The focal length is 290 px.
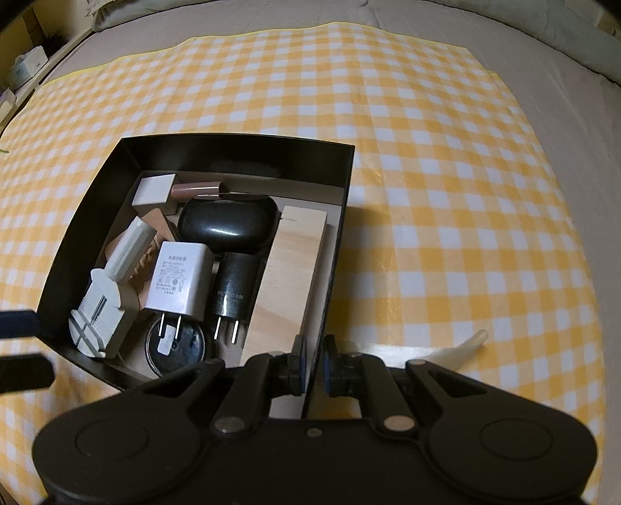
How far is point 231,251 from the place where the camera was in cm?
19.3

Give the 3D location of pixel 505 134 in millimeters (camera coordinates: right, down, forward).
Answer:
(232, -163, 268)

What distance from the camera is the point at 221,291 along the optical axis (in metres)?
0.180

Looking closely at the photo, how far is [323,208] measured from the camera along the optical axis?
219mm

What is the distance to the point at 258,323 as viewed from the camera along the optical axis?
6.91 inches

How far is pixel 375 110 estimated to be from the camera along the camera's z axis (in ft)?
0.877

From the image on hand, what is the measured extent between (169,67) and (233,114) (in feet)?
0.678

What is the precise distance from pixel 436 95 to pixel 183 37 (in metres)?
0.481

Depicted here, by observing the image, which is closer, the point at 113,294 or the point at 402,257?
the point at 113,294

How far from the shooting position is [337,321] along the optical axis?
193 millimetres

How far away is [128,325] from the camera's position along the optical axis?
165 millimetres

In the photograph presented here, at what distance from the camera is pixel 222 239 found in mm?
190

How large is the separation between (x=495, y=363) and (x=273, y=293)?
0.171 meters

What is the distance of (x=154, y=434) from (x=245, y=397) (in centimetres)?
2.8

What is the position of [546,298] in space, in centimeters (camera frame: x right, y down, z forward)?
(20.5, 2.6, 19.5)

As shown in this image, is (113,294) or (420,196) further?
(420,196)

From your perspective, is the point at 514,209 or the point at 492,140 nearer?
the point at 514,209

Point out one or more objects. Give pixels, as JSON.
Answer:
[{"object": "black box", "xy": [339, 217]}]
